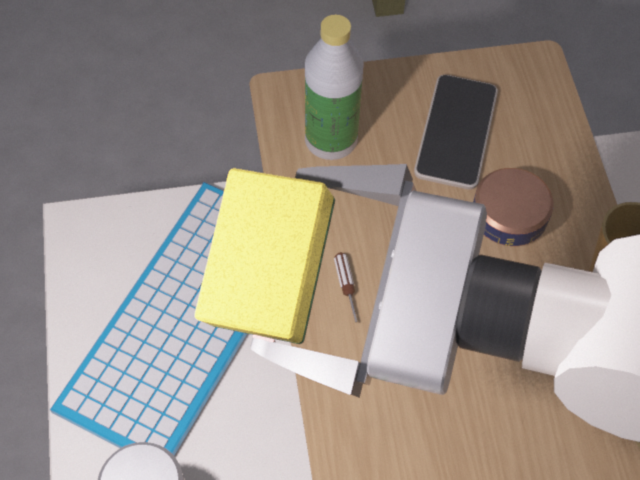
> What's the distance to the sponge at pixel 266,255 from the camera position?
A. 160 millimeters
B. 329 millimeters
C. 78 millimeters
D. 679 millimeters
D. 679 millimeters
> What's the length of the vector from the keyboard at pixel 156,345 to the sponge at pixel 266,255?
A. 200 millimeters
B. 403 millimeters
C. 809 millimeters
B. 403 millimeters
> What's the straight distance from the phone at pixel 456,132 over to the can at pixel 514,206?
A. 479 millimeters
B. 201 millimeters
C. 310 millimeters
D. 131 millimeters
D. 131 millimeters
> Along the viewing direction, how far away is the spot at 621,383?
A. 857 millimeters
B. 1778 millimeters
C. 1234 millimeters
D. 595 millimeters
D. 595 millimeters
